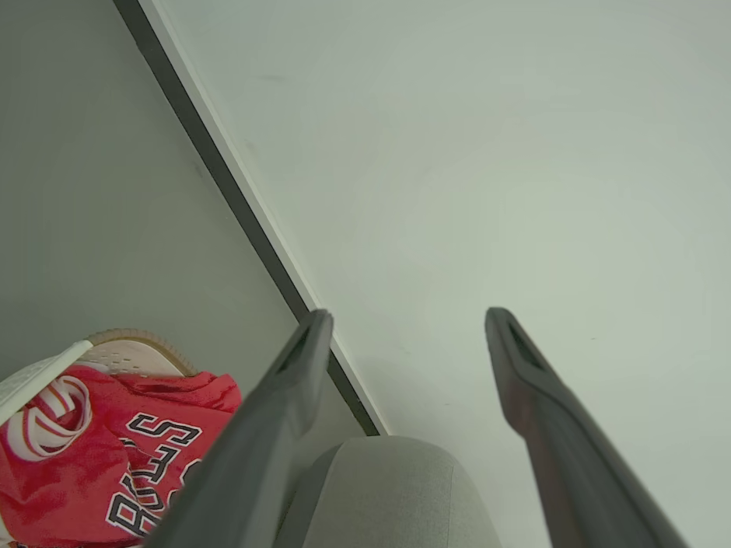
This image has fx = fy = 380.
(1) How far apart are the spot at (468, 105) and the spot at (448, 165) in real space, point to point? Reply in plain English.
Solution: Straight-line distance, the spot at (468, 105) to the spot at (448, 165): 9.2 centimetres.
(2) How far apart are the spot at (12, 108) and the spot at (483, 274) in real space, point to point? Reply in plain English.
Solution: Straight-line distance, the spot at (12, 108) to the spot at (483, 274): 69.6 centimetres.
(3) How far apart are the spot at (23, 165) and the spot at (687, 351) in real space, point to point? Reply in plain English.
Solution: Straight-line distance, the spot at (23, 165) to the spot at (687, 351): 107.0 centimetres.
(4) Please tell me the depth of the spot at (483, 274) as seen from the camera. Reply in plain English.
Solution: The z-distance from the camera to the spot at (483, 274) is 69.2 centimetres.
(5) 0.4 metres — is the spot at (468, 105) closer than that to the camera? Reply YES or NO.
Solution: NO
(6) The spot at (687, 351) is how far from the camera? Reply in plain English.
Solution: Measured from the camera, the spot at (687, 351) is 66.0 centimetres away.
